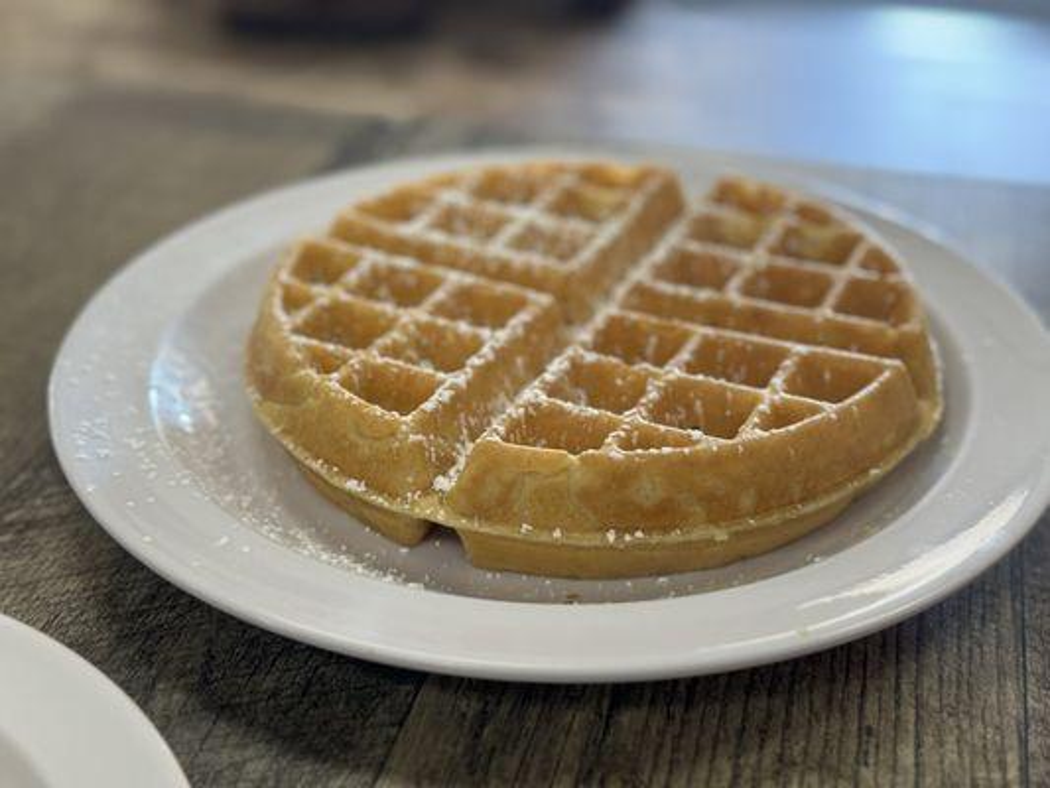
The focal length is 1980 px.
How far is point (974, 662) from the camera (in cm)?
44.9
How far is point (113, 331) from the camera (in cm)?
53.8
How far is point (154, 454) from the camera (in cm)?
48.4
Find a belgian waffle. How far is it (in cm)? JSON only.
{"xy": [591, 365], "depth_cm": 51.1}
